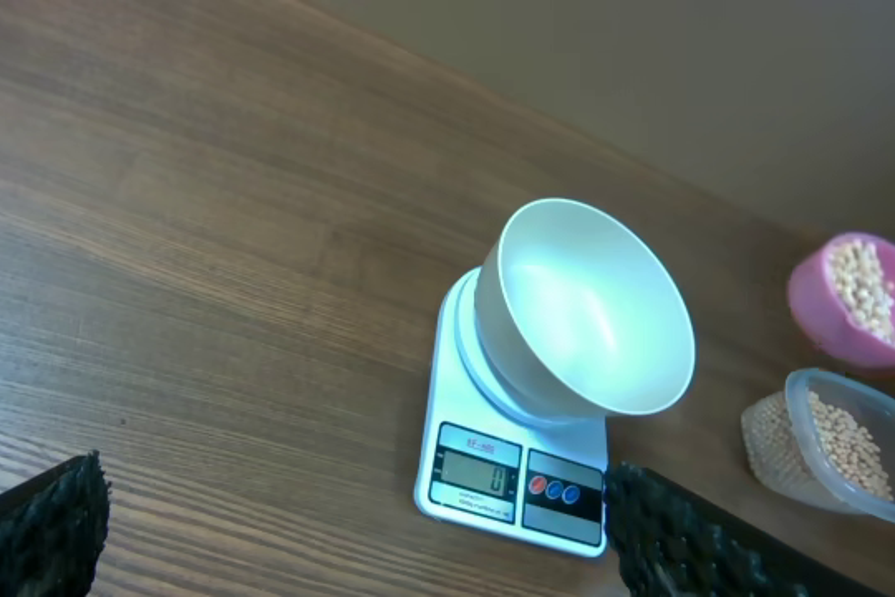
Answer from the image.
The z-distance from the camera to the display at pixel column 469, row 471 is 37.0 centimetres.
Looking at the bowl at pixel column 587, row 339 and the scale at pixel column 509, row 480, the one closer to the robot's fingers is the scale.
Relative to my fingers, the display at pixel column 469, row 471 is on my right.
